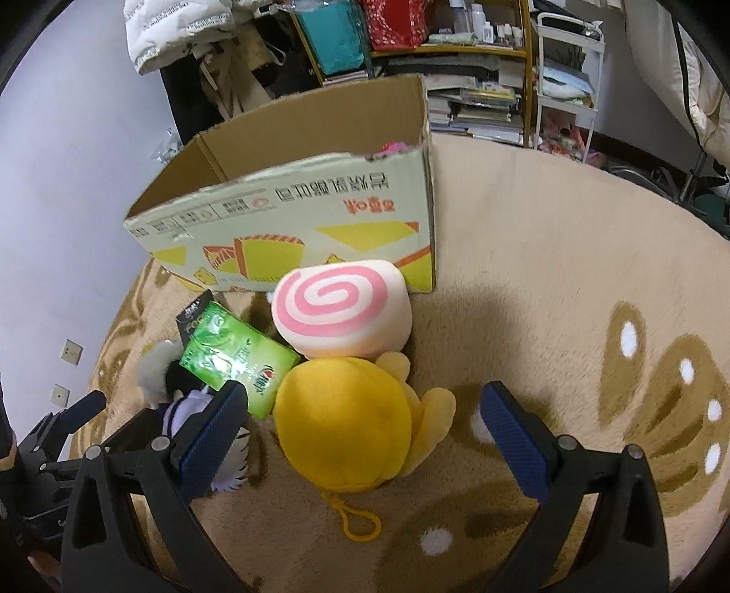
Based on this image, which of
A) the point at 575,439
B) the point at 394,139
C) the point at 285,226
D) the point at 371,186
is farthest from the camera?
the point at 394,139

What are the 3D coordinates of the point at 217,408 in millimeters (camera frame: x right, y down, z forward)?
(-51, 37, 83)

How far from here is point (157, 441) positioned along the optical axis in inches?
2.43

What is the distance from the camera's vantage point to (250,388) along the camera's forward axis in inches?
6.61

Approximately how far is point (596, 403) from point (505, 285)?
4.33 inches

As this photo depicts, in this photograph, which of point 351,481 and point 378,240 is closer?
point 351,481

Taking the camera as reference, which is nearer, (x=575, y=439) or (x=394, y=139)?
(x=575, y=439)

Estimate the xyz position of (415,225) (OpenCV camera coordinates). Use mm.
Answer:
(26, -40, 139)

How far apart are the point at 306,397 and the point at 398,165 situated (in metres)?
0.118

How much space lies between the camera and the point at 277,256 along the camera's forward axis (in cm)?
17.9

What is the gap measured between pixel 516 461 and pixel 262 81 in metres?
1.128

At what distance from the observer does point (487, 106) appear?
668mm

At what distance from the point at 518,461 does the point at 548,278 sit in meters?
0.159

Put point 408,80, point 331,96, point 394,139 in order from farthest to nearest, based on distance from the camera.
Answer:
point 394,139 → point 331,96 → point 408,80

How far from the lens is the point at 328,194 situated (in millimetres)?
127

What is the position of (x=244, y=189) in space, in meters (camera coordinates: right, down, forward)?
(-0.061, -0.058, 0.127)

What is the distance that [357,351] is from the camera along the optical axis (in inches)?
5.70

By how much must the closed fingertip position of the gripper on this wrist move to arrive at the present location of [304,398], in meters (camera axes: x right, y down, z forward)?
(-0.032, 0.012, 0.008)

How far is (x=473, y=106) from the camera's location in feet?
2.332

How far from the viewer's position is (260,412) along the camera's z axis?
6.62 inches

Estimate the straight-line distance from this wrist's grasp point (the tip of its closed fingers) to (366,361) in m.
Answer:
0.014

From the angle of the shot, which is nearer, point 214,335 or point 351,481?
point 351,481

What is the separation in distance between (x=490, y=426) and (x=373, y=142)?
0.242 meters

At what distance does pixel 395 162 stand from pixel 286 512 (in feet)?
0.719

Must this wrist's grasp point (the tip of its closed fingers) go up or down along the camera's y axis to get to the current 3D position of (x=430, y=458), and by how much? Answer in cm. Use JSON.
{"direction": "down", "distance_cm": 5.8}

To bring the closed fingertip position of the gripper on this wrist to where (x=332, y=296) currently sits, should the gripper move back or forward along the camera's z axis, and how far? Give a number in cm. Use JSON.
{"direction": "forward", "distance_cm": 2.5}

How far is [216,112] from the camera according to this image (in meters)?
0.704
